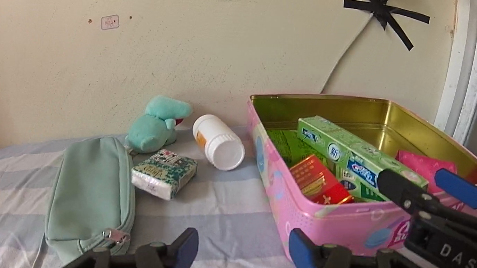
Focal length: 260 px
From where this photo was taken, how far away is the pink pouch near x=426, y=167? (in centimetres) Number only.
27.8
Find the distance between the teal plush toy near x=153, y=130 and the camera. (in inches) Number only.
14.4
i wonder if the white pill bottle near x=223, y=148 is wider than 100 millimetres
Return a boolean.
false
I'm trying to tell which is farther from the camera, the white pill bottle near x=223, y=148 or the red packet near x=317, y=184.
white pill bottle
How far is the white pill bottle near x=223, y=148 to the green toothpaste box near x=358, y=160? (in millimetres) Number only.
166
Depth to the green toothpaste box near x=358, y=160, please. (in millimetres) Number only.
277
